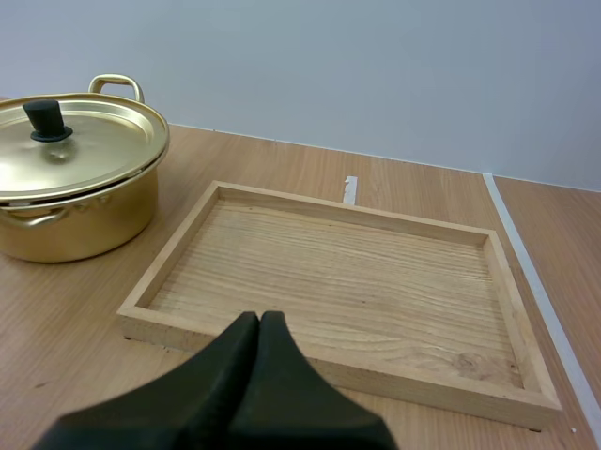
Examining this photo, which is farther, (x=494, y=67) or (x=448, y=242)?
(x=494, y=67)

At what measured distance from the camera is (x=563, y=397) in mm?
227

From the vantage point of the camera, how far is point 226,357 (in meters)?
0.080

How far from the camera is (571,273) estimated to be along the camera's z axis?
320 mm

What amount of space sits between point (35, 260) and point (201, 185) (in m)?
0.161

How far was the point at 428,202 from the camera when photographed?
387mm

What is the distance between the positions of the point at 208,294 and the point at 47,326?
0.340 ft

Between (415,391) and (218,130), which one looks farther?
(218,130)

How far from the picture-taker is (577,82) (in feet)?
1.208

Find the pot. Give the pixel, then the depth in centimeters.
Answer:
(75, 217), 24.7 centimeters

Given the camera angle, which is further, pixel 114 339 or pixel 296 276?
pixel 296 276

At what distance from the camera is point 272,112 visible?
44.8 cm

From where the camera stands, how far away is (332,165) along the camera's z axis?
0.435 meters

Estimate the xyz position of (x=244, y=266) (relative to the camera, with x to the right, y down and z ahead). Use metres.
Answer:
(-0.045, 0.029, 0.281)

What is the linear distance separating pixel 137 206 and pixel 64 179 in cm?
5.6

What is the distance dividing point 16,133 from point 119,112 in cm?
8.2

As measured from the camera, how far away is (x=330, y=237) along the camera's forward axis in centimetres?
31.5

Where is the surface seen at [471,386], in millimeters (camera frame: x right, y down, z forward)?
(96, 90, 205)

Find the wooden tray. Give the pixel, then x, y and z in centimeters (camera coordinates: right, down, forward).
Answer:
(319, 272), at (1.3, 3.4, 28.3)
